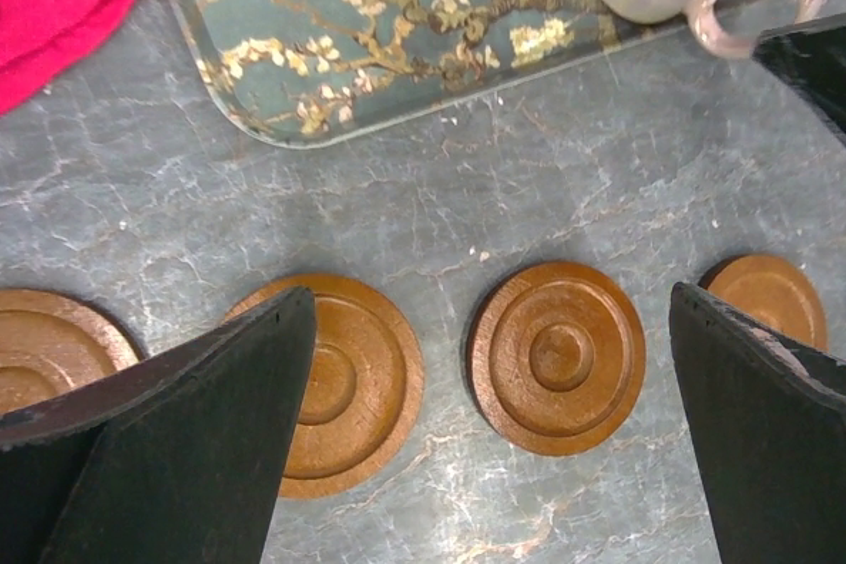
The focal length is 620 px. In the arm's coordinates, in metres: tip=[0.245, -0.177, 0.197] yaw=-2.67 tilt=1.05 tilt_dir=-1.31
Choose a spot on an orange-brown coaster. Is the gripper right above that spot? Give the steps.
Orange-brown coaster: at (556, 335)
Spot straight below the gripper: (375, 303)
Offset right in the image ≈ 0.104 m
Offset up in the image ≈ -0.019 m
Image right, in the arm's axes = (cos(yaw), sin(yaw)) = (cos(-2.67), sin(-2.67)) = (-0.891, -0.454)
Image up, in the arm's axes = (-sin(yaw), cos(yaw)) = (0.454, -0.891)
Move = offset right * image right + offset up * image up = 0.104 * (-0.891, -0.454) + (-0.019) * (0.454, -0.891) = (-0.101, -0.030) m
Goal = tip + move = (0.245, -0.177) + (-0.101, -0.030) = (0.144, -0.207) m
Length of the move = sqrt((-0.101)^2 + (-0.030)^2) = 0.105 m
Lined up (within 0.02 m)? 0.105 >= 0.02, so no
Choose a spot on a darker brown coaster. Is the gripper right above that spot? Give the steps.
Darker brown coaster: at (359, 413)
Spot straight below the gripper: (375, 303)
Offset right in the image ≈ -0.007 m
Offset up in the image ≈ -0.055 m
Image right, in the arm's axes = (cos(yaw), sin(yaw)) = (cos(-2.67), sin(-2.67)) = (-0.891, -0.454)
Image up, in the arm's axes = (-sin(yaw), cos(yaw)) = (0.454, -0.891)
Move = offset right * image right + offset up * image up = -0.007 * (-0.891, -0.454) + (-0.055) * (0.454, -0.891) = (-0.019, 0.052) m
Goal = tip + move = (0.245, -0.177) + (-0.019, 0.052) = (0.226, -0.125) m
Length of the move = sqrt((-0.019)^2 + 0.052^2) = 0.055 m
Lined up (within 0.02 m)? 0.055 >= 0.02, so no
